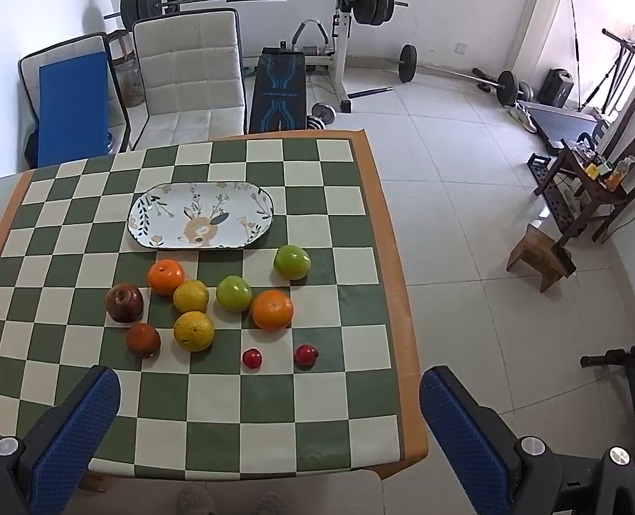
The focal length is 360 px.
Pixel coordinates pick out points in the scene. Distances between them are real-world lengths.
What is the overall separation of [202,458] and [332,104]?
6.889 feet

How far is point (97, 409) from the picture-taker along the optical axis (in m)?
0.09

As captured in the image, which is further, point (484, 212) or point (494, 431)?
point (484, 212)

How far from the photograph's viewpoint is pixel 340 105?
2.10m

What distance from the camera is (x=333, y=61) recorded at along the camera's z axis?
2.13 metres

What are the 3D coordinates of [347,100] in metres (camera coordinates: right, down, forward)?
(0.200, -0.954, 2.048)

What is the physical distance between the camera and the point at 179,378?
0.50 meters

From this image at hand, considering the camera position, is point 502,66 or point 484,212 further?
point 502,66

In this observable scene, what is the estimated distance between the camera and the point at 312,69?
2.32m

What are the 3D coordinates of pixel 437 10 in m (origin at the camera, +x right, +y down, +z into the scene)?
(0.918, -1.746, 2.037)

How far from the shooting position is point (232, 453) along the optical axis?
0.45 m

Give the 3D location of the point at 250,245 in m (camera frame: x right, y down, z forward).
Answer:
(-0.119, -0.022, 0.638)

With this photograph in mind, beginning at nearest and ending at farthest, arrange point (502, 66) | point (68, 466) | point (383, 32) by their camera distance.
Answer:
1. point (68, 466)
2. point (383, 32)
3. point (502, 66)

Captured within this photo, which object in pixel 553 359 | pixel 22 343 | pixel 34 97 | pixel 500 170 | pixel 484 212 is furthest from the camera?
pixel 500 170

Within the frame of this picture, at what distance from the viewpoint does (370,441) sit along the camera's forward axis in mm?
480

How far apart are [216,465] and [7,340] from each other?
1.511 ft

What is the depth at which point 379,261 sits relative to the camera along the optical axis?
25.44 inches

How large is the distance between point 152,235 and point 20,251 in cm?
32.4

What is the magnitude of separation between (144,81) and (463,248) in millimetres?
1553

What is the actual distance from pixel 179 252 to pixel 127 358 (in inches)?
8.37

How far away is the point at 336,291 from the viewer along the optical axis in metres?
0.61

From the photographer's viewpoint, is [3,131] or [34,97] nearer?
[3,131]

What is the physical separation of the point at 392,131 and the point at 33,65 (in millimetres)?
1872
